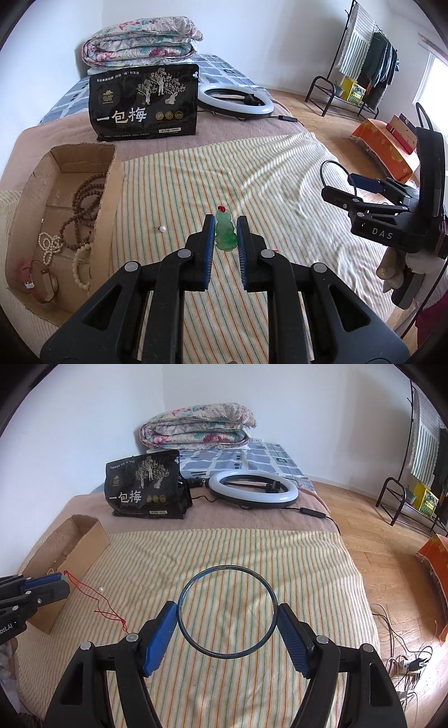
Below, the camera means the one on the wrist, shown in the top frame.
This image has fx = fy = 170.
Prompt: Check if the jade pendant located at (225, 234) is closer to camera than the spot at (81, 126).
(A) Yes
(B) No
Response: A

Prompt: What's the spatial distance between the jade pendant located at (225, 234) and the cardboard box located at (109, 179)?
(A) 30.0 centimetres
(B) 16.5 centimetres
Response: B

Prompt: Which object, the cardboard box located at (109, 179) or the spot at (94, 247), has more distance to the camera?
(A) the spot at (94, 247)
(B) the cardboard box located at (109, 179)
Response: B

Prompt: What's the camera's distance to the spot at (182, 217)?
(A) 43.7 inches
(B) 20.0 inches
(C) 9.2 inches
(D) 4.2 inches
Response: C

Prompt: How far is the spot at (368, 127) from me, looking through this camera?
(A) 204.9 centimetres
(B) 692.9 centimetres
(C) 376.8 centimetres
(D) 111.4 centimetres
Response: D

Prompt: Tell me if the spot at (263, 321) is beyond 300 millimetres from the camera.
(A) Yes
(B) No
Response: B

